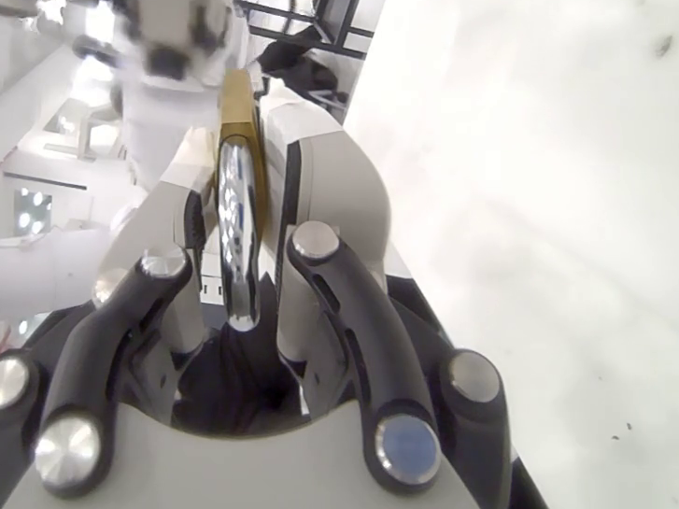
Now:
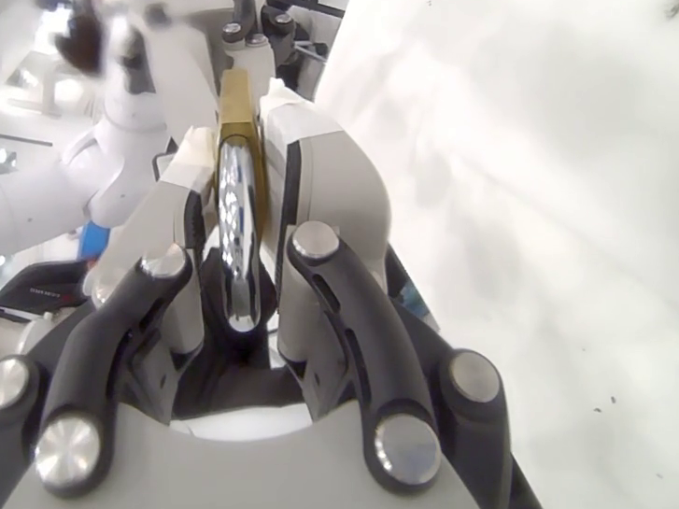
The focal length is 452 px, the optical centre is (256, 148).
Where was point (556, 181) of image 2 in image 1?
[566, 213]
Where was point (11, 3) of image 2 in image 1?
[51, 52]
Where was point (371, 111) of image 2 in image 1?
[392, 150]
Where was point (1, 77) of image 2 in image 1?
[40, 123]
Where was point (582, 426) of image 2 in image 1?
[601, 454]
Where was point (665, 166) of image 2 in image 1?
[664, 195]
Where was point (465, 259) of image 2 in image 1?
[485, 292]
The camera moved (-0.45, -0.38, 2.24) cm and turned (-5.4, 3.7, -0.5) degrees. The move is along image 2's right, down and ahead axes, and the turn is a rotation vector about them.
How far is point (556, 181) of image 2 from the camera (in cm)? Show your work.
In image 1: (566, 213)
Lens distortion: too large to triangulate
Depth ≈ 23.9 cm
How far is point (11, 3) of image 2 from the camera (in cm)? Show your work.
In image 1: (51, 52)
Lens distortion: small
With the camera's turn undone = (51, 52) rotated by (5.4, -3.7, 0.5) degrees = (10, 0)
Shift in y = 0 − 3 = -3 px, too small to triangulate
Depth ≈ 525.9 cm
